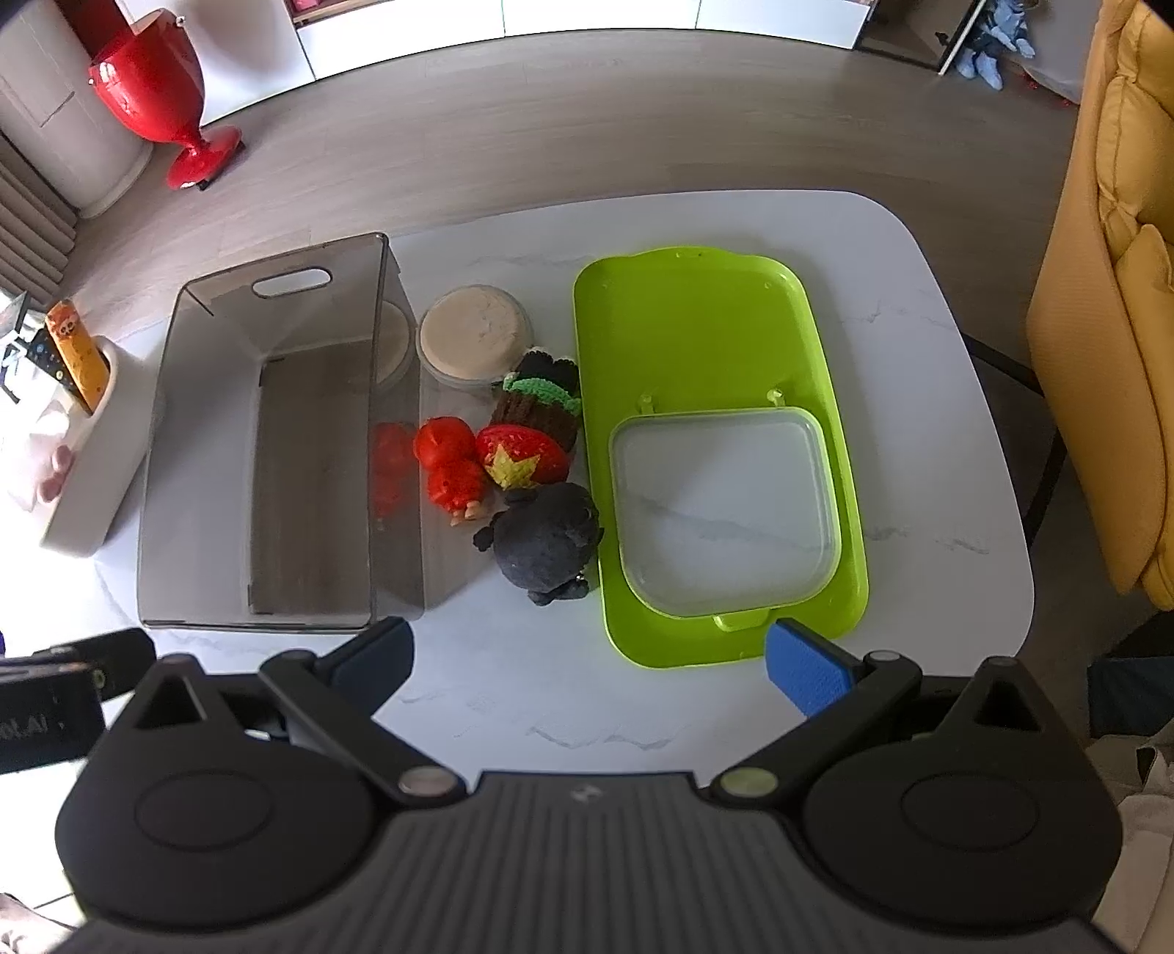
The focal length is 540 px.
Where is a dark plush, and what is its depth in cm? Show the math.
Pixel: (547, 544)
Endpoints: (512, 583), (589, 495)
Span in the image = √((589 - 512)² + (583 - 495)²) = 117 px
Actual span ≈ 9.0 cm
Distance from the camera = focal length · actual span / span in the image = 540 · 9.0 / 117 = 41.5 cm
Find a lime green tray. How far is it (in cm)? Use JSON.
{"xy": [698, 331], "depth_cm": 51.0}
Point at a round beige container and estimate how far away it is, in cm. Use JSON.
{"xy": [475, 335], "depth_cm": 45.9}
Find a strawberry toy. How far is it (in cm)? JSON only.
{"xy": [523, 448], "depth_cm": 41.2}
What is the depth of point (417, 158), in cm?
106.7
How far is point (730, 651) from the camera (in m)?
0.435
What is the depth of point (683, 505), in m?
0.471
